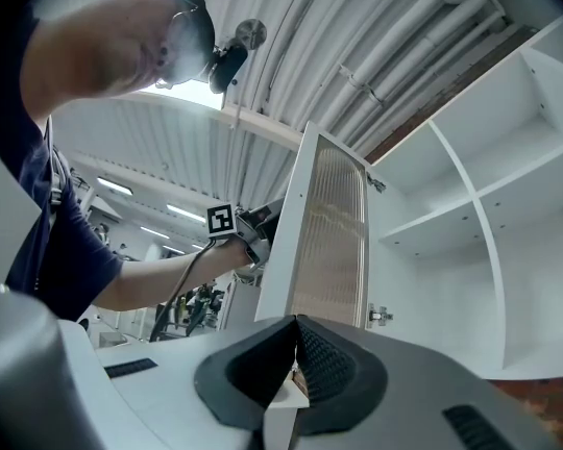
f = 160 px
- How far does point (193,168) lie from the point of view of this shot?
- 2.35 m, roughly.
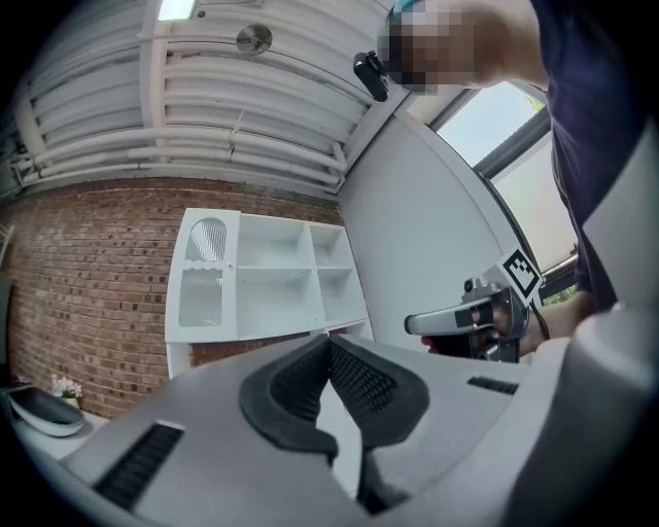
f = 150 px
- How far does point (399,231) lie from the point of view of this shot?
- 1.06 m, roughly.
